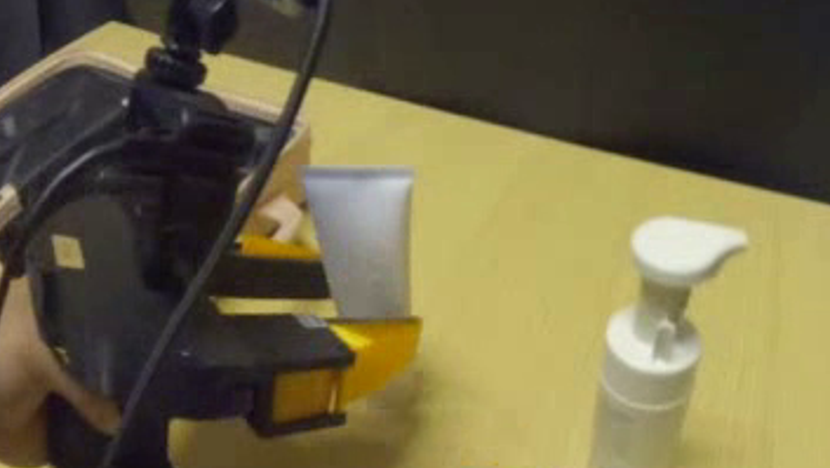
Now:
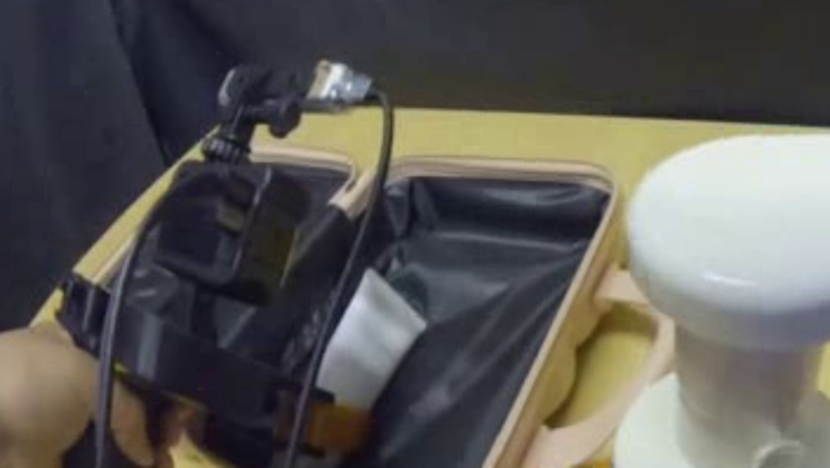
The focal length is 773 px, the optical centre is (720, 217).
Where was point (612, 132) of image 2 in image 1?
[358, 104]
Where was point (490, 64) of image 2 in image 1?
[264, 38]
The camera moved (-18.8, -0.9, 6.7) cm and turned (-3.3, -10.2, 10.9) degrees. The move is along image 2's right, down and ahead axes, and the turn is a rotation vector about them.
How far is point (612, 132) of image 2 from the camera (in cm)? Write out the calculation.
In image 1: (358, 104)
Lens distortion: too large to triangulate
Depth by eye ≈ 77.5 cm
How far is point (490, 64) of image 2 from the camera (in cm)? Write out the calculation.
In image 1: (264, 38)
Lens distortion: too large to triangulate
Depth by eye ≈ 77.5 cm
